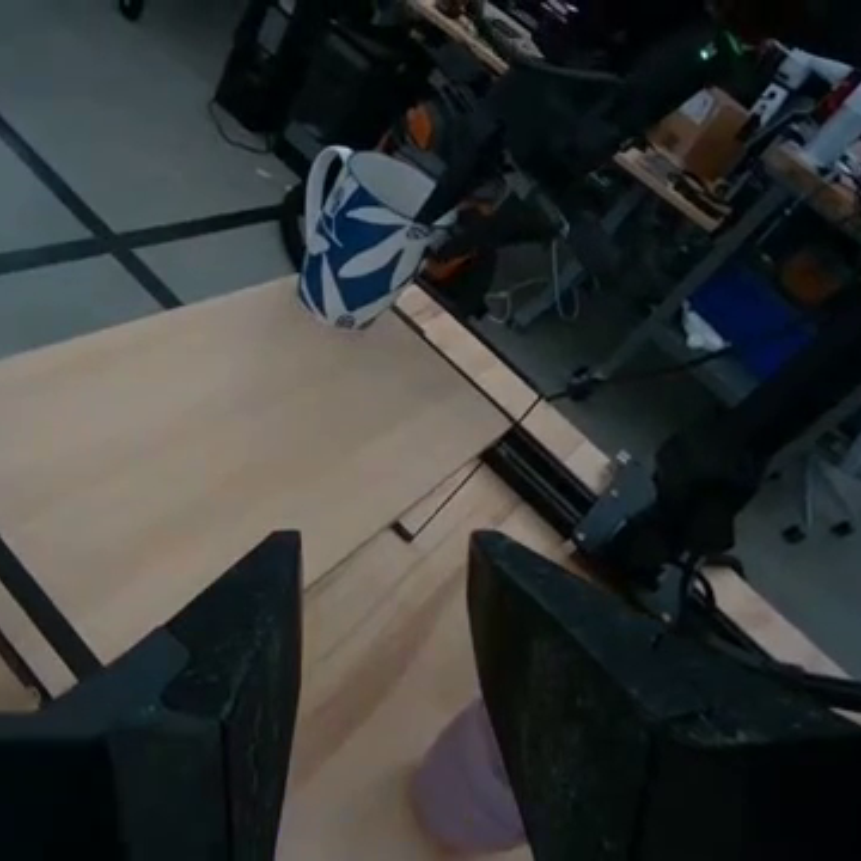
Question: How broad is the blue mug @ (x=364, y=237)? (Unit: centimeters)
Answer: 8.9

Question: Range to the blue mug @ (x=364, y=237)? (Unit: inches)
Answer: 20.4

